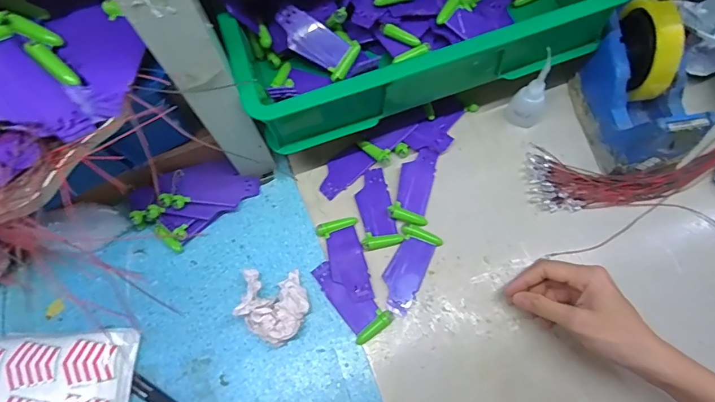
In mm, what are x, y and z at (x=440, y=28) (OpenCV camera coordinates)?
(85, -178, 448)

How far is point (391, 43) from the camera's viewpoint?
17.53 inches

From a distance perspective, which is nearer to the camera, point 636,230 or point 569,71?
point 636,230

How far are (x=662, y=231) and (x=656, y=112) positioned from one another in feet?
0.410

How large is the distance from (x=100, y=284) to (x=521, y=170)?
0.475 m

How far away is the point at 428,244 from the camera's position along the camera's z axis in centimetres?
45.2

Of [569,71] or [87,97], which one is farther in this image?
[569,71]

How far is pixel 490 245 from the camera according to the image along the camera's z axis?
45.7 centimetres

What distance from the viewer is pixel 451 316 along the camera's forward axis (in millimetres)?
431

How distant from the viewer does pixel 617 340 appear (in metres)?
0.352

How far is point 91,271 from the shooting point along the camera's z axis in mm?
471

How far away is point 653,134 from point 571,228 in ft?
0.378

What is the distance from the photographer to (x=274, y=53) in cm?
46.2

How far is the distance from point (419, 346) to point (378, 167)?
19.5cm

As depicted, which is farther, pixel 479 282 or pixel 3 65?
pixel 479 282

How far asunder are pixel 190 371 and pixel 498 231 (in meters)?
0.344

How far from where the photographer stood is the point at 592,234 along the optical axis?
0.449 metres

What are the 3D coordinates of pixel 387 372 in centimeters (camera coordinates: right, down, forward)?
(2.9, 16.4, 41.6)

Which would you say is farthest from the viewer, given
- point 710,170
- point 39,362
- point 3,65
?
point 710,170

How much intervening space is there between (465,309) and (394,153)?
18.5 cm

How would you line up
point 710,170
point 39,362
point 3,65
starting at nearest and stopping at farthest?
point 3,65, point 39,362, point 710,170

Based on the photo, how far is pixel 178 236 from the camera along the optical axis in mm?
462

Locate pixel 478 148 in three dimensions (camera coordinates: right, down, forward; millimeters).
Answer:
(138, -59, 494)
